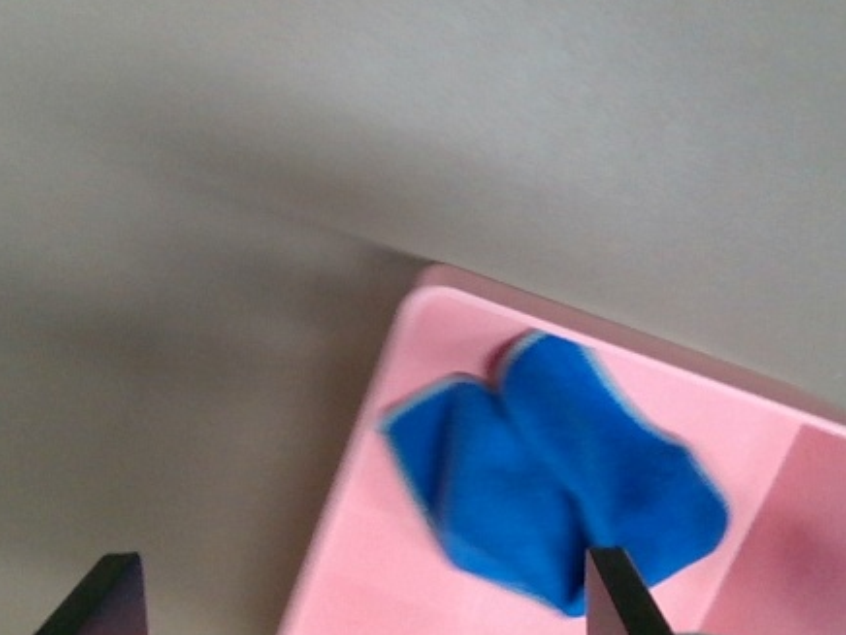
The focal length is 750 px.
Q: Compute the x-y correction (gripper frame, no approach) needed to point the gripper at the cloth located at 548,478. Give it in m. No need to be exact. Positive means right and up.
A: 0.07, -0.05
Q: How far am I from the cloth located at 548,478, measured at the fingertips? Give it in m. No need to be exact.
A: 0.21
